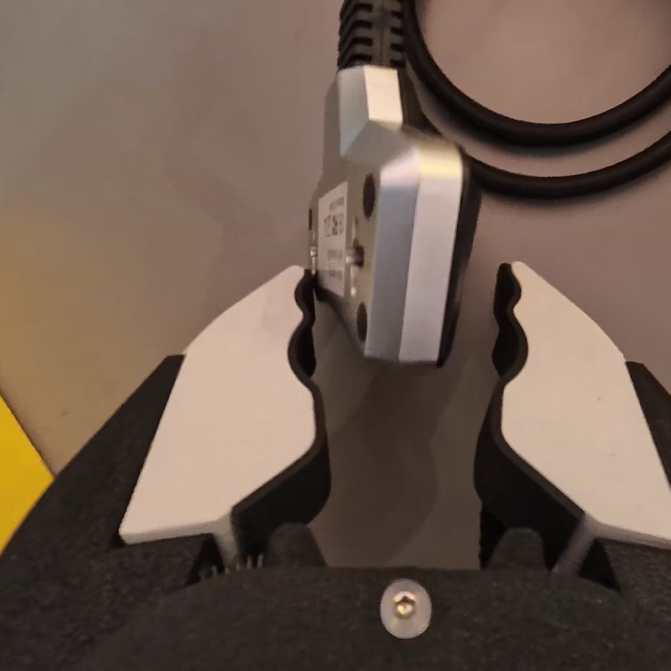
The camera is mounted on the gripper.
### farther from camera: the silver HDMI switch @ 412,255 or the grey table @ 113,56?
The grey table

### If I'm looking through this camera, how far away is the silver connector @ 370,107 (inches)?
3.3 inches

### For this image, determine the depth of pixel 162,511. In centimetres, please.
7.0 centimetres

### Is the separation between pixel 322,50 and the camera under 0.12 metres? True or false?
False

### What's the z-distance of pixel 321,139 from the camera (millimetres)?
164 millimetres

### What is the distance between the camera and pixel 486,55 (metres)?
0.139 metres

